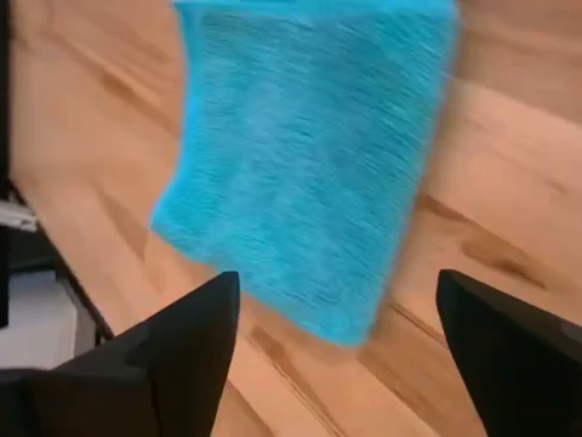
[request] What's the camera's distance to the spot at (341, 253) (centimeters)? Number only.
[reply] 18.7
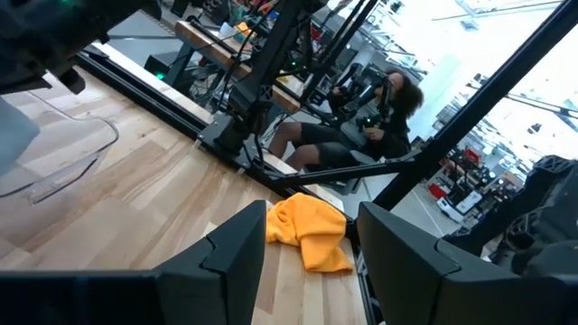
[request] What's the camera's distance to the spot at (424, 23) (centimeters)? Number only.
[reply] 454.5
